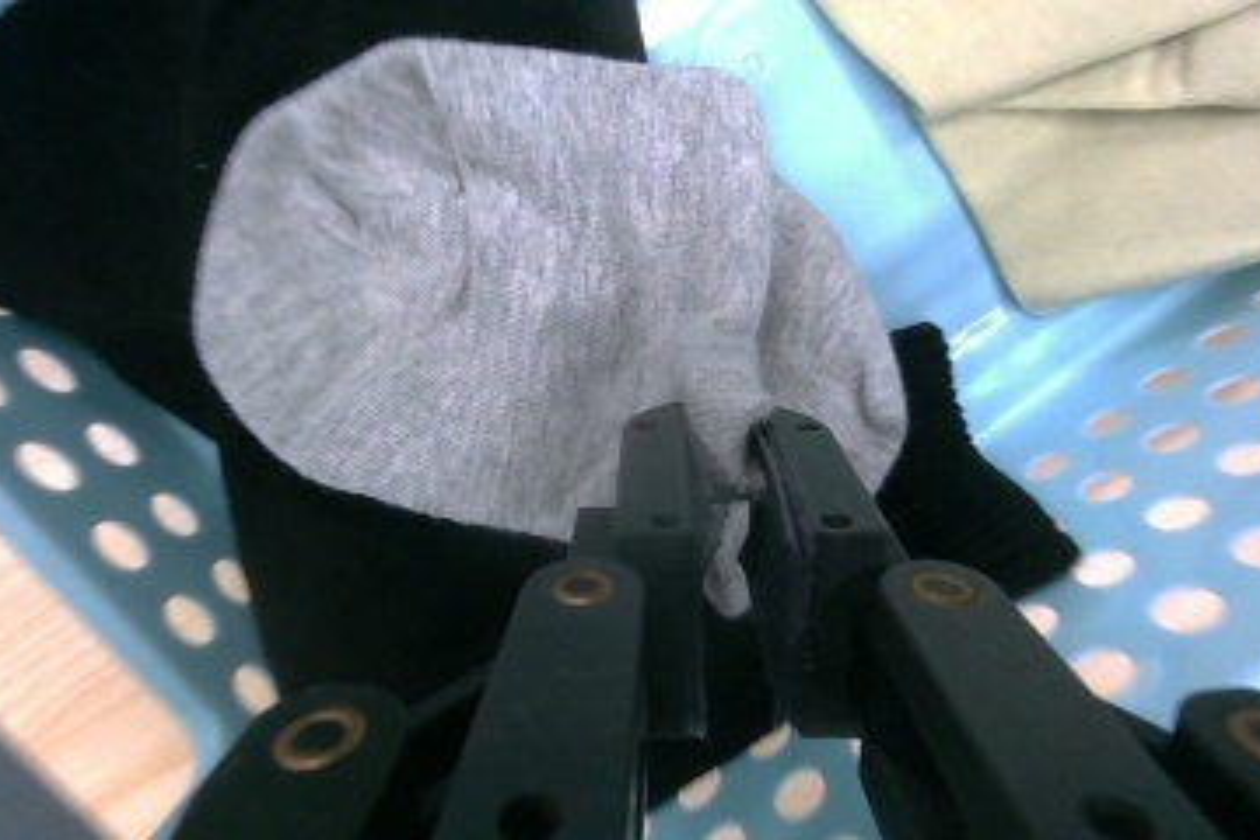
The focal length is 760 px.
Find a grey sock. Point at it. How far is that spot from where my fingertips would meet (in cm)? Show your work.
Where the fingertips would meet: at (712, 470), depth ≈ 11.4 cm
Grey sock: at (386, 299), depth ≈ 11.2 cm
Ahead = object depth − fingertip depth = 11.2 − 11.4 = -0.2 cm
Right of the fingertips ≈ -4.8 cm
Down from the fingertips ≈ -2.5 cm
Total distance = √(ahead² + right² + down²) = √((-0.2)² + (-4.8)² + (-2.5)²) = 5.4 cm
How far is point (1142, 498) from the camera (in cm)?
12.8
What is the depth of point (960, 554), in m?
0.132
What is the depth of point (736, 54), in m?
0.151
